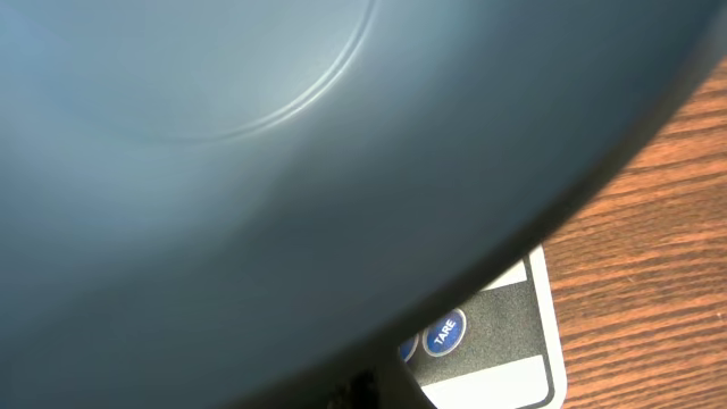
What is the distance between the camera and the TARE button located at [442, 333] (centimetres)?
10.7 centimeters
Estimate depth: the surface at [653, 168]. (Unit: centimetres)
13.1 centimeters
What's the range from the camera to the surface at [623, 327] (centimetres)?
12.8 centimeters
